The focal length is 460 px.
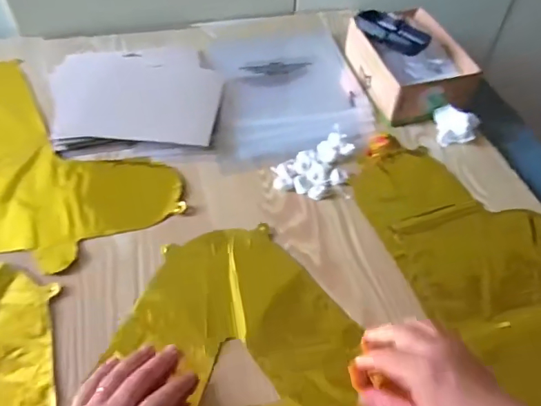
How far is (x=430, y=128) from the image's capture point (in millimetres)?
649

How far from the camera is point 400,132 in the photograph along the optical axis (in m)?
0.65

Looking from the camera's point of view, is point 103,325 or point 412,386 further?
point 103,325

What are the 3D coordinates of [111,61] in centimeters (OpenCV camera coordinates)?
(-23.8, -21.2, 69.9)

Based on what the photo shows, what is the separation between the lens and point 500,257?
0.52 meters

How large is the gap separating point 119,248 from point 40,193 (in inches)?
5.17

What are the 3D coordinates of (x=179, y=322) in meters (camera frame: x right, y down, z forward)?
(-0.089, 0.117, 0.454)

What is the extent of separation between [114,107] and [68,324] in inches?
12.38

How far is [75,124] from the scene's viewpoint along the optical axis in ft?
2.04

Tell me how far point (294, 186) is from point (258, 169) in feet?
0.18

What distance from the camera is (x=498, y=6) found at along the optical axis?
1010 millimetres

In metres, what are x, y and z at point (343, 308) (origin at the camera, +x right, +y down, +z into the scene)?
(0.074, 0.107, 0.462)

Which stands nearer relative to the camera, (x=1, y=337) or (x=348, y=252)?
(x=1, y=337)

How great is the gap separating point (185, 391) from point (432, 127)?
477 millimetres

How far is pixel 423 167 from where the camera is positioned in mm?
595

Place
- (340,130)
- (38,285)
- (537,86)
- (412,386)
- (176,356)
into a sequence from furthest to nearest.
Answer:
(537,86) → (340,130) → (38,285) → (176,356) → (412,386)

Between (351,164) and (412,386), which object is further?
(351,164)

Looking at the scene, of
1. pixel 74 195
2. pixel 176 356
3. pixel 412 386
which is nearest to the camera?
pixel 412 386

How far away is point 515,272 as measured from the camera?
1.651 feet

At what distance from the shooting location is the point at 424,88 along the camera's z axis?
640 millimetres

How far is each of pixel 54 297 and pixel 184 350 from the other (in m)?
0.14

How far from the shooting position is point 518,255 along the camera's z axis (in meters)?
0.51

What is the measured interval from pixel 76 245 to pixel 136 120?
7.94 inches
